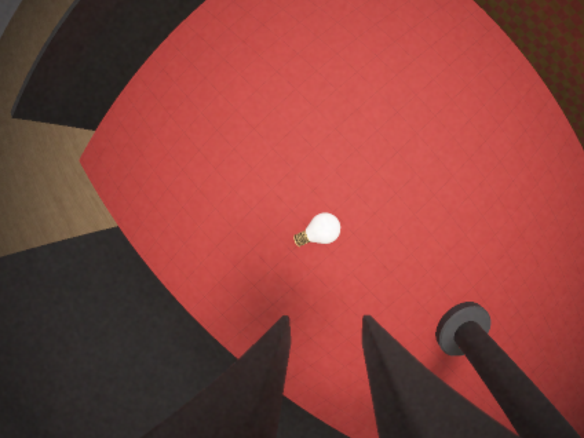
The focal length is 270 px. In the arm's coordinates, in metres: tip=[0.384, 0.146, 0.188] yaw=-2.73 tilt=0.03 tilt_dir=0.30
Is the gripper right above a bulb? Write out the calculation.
Bulb: at (320, 230)
Spot straight below the gripper: (329, 238)
Error right in the image ~ -0.011 m
Error up in the image ~ 0.009 m
Image right, in the arm's axes = (cos(yaw), sin(yaw)) = (cos(-2.73), sin(-2.73)) = (-0.916, -0.400)
Image up, in the arm's axes = (-sin(yaw), cos(yaw)) = (0.400, -0.916)
Move = error right * image right + error up * image up = -0.011 * (-0.916, -0.400) + 0.009 * (0.400, -0.916) = (0.014, -0.004) m
Target = tip + move = (0.384, 0.146) + (0.014, -0.004) = (0.398, 0.142) m
Distance to move = sqrt(0.014**2 + (-0.004)**2) = 0.015 m
Lined up (within 0.02 m)? 0.015 < 0.02, so yes
